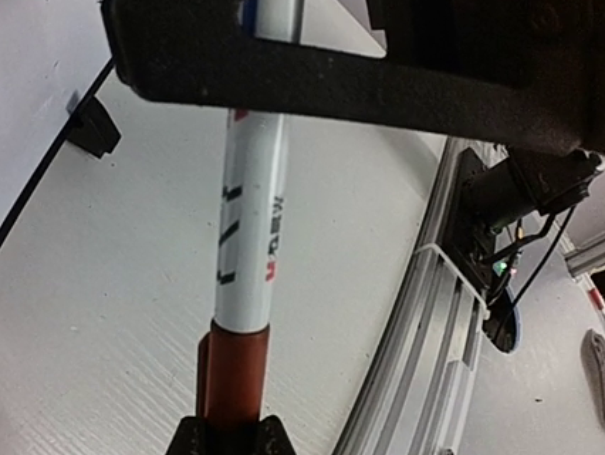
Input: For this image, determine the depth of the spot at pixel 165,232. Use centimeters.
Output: 26.1 cm.
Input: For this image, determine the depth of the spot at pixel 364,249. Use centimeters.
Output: 37.5 cm.
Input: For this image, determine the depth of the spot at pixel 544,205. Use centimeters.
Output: 41.5 cm.
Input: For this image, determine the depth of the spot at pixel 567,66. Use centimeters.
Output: 7.1 cm.
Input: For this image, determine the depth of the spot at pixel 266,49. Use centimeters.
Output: 6.0 cm.
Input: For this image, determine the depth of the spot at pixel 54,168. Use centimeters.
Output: 22.9 cm.
